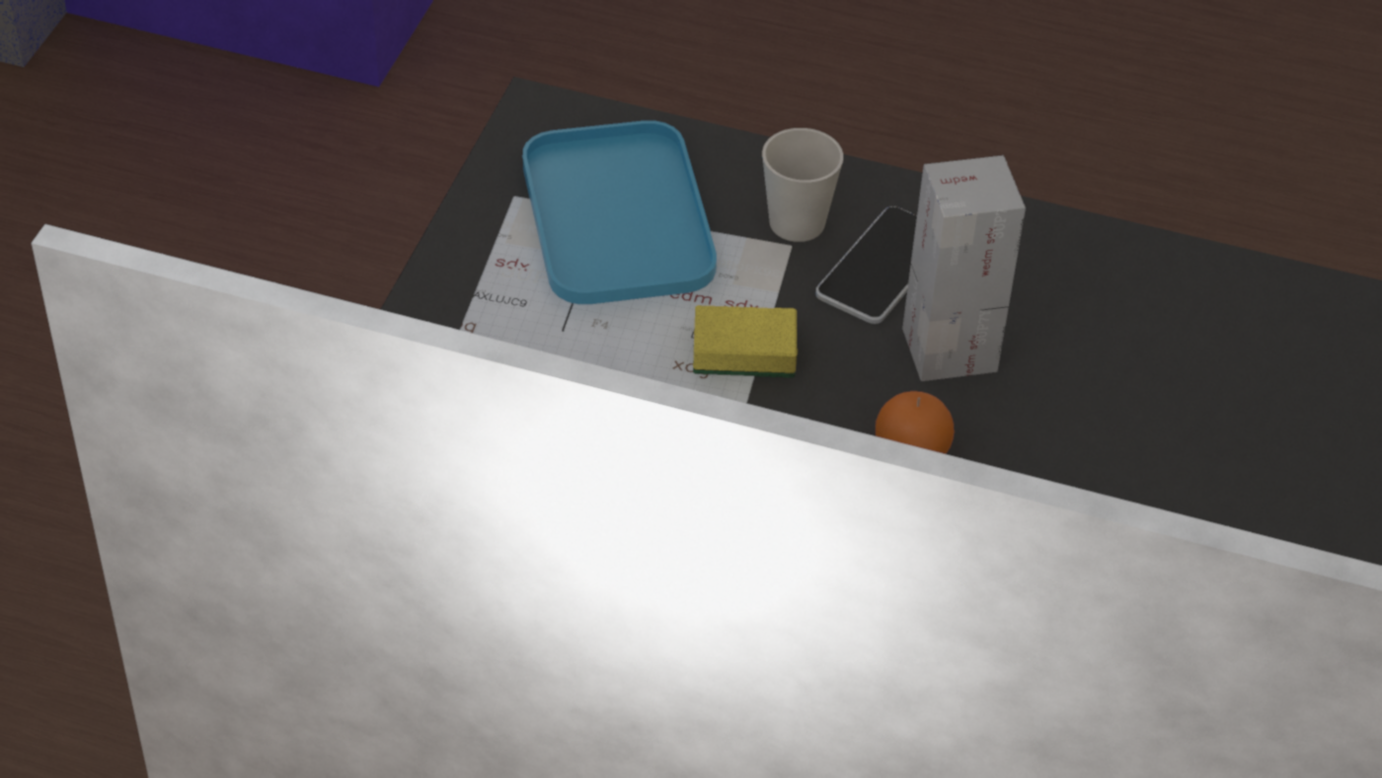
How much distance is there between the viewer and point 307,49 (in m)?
3.699

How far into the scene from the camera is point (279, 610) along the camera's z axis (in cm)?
200.4

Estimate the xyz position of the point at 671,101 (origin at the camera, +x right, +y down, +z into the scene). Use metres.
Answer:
(-0.028, -0.417, 3.710)

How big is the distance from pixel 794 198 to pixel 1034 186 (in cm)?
112.9

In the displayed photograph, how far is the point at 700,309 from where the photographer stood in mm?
2487

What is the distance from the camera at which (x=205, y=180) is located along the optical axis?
3.566 m

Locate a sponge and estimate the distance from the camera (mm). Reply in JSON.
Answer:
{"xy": [744, 341], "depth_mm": 2460}

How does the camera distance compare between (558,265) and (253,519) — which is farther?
(558,265)

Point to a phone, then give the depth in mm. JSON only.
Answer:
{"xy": [874, 269], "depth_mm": 2569}

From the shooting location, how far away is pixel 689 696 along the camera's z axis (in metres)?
1.914

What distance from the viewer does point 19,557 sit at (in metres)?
3.101

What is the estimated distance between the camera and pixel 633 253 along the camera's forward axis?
258.0 cm

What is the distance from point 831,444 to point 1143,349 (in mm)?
918

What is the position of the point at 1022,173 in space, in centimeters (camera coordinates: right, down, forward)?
(46.9, -30.5, 362.7)

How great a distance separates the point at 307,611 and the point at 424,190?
1638 millimetres

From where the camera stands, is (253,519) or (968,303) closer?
(253,519)

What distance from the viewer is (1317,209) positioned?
3594mm

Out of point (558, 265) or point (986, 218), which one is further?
point (558, 265)

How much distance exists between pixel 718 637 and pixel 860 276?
0.782 metres
